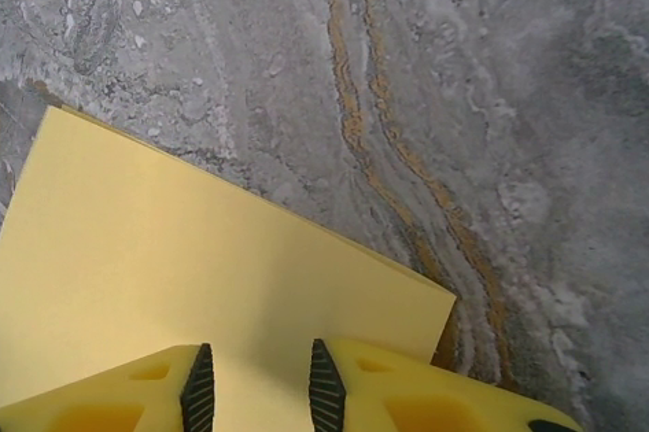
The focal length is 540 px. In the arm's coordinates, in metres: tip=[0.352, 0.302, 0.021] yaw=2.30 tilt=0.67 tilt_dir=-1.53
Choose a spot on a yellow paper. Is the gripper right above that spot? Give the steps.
Yellow paper: pixel (133, 255)
Going straight down, the gripper lands at: (285, 352)
Gap right in the image ≈ -0.036 m
Gap up in the image ≈ 0.015 m
Image right, in the arm's axes = (cos(yaw), sin(yaw)) = (cos(2.30), sin(2.30)) = (-0.666, 0.746)
Image up, in the arm's axes = (-sin(yaw), cos(yaw)) = (-0.746, -0.666)
Move = gap right · image right + gap up · image up = -0.036 · (-0.666, 0.746) + 0.015 · (-0.746, -0.666) = (0.013, -0.037) m
New position = tip + move = (0.352, 0.302) + (0.013, -0.037) = (0.365, 0.265) m
Distance to move = √(0.013² + (-0.037)²) = 0.039 m
Lined up (within 0.02 m)? 0.039 ≥ 0.02, so no
